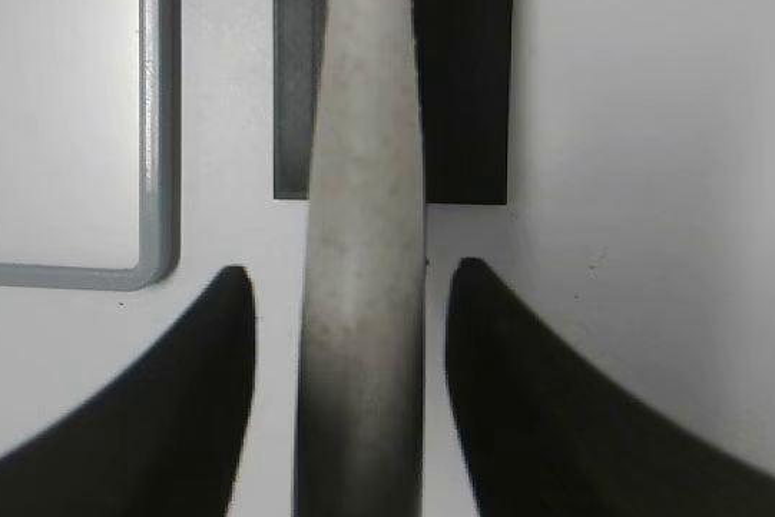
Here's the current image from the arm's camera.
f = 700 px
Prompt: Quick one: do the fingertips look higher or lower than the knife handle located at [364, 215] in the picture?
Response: lower

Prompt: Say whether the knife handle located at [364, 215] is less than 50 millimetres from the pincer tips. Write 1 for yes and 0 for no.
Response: 1

